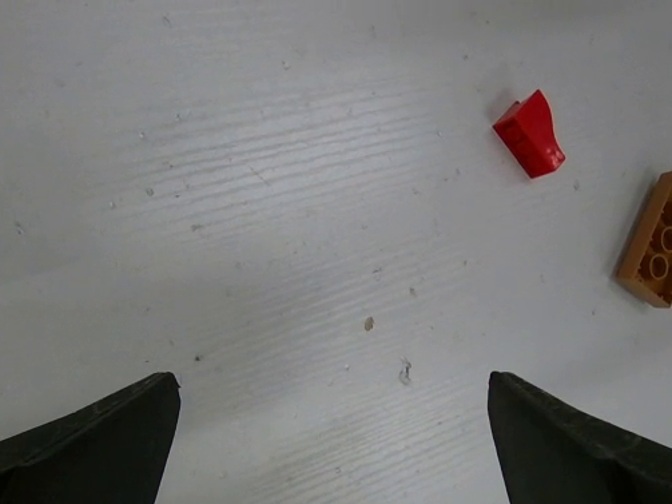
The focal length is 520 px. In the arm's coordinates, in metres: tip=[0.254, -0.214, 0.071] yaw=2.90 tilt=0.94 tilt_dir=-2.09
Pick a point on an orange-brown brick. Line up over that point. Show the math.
Orange-brown brick: at (664, 238)
Where the gripper would land: (280, 369)
Gap right in the image ≈ 0.203 m
Gap up in the image ≈ 0.061 m
Image right, in the arm's axes = (cos(yaw), sin(yaw)) = (cos(2.90), sin(2.90)) = (-0.971, 0.239)
Image up, in the arm's axes = (-sin(yaw), cos(yaw)) = (-0.239, -0.971)
Move = gap right × image right + gap up × image up = 0.203 × (-0.971, 0.239) + 0.061 × (-0.239, -0.971) = (-0.212, -0.011) m
New position = tip + move = (0.254, -0.214) + (-0.212, -0.011) = (0.042, -0.225) m
Length of the move = √((-0.212)² + (-0.011)²) = 0.212 m
Lined up to begin with (within 0.02 m)? 0.212 ≥ 0.02, so no
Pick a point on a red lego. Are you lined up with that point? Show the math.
Red lego: at (525, 129)
Where the gripper would land: (280, 369)
Gap right in the image ≈ 0.105 m
Gap up in the image ≈ 0.102 m
Image right, in the arm's axes = (cos(yaw), sin(yaw)) = (cos(2.90), sin(2.90)) = (-0.971, 0.239)
Image up, in the arm's axes = (-sin(yaw), cos(yaw)) = (-0.239, -0.971)
Move = gap right × image right + gap up × image up = 0.105 × (-0.971, 0.239) + 0.102 × (-0.239, -0.971) = (-0.126, -0.074) m
New position = tip + move = (0.254, -0.214) + (-0.126, -0.074) = (0.128, -0.288) m
Length of the move = √((-0.126)² + (-0.074)²) = 0.146 m
Lined up (within 0.02 m)? 0.146 ≥ 0.02, so no
